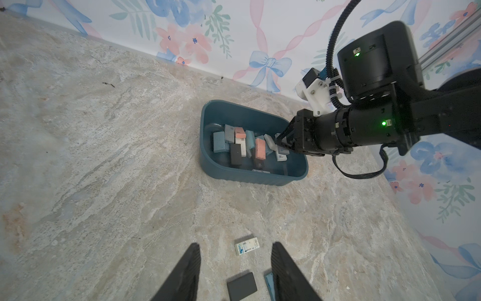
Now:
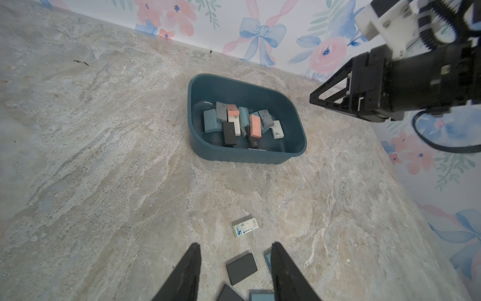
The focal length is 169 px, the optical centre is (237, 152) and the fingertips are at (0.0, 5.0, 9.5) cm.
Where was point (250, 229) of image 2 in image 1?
[251, 248]
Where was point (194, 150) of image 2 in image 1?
[202, 168]
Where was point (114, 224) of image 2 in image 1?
[126, 234]
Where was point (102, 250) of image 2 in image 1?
[113, 258]
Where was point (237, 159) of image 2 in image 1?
[242, 179]
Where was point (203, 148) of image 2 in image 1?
[211, 167]
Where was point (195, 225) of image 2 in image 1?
[200, 241]
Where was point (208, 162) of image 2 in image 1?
[214, 180]
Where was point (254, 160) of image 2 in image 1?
[258, 181]
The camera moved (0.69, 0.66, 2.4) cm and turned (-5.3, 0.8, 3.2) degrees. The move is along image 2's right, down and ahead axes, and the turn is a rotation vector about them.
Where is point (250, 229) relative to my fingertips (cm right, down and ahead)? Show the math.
Match in image 1: (251, 248)
Lens distortion: small
Corrected for the turn = (251, 248) rotated by (5.3, -0.8, -3.2) degrees = (253, 227)
Disparity in x = 253 - 250 = 3 px, too small to triangulate
Depth ≈ 28.1 cm
Right of the camera ≈ 2.2 cm
Down from the camera ≈ 11.9 cm
From the fingertips = (right, down, depth) - fingertips = (2.2, 11.9, 28.1) - (0.0, 5.0, 9.5) = (2.2, 6.9, 18.6) cm
Would the fingertips close on that exact spot? no
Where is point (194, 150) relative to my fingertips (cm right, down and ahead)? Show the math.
Match in image 1: (202, 168)
Lens distortion: small
Corrected for the turn = (202, 168) rotated by (5.3, -0.8, -3.2) degrees = (200, 154)
Disparity in x = 200 - 194 = 6 px, too small to triangulate
Depth ≈ 31.3 cm
Right of the camera = (x - centre x) × depth / focal length = (194 - 237) × 31.3 / 169 = -8.0 cm
Down from the camera = (y - centre y) × depth / focal length = (150 - 152) × 31.3 / 169 = -0.4 cm
From the fingertips = (right, down, depth) - fingertips = (-8.0, -0.4, 31.3) - (0.0, 5.0, 9.5) = (-8.0, -5.4, 21.8) cm
Would the fingertips close on that exact spot? no
